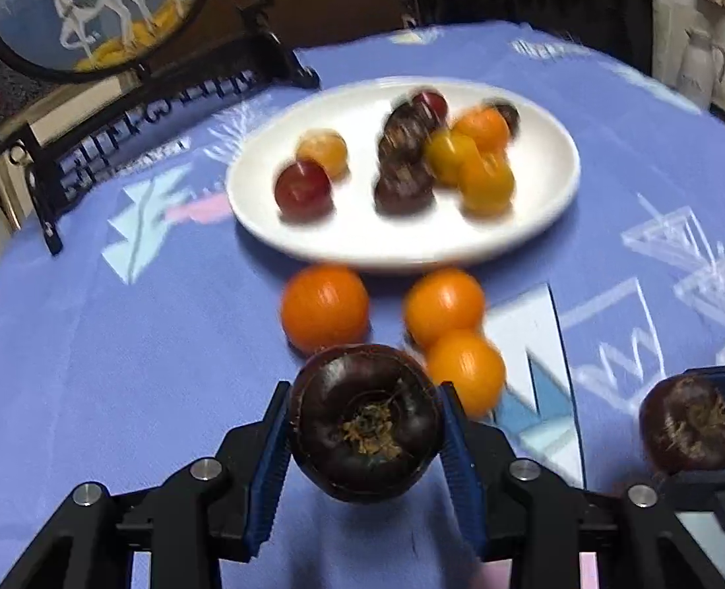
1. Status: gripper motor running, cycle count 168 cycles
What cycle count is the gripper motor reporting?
The gripper motor reports a count of 168 cycles.
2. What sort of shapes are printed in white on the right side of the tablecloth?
Sketchy triangles and zigzag lines
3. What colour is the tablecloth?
Blue
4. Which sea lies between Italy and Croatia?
The Adriatic Sea
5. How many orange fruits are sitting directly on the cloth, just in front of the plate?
Three
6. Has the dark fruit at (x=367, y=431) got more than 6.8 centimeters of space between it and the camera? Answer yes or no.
Yes.
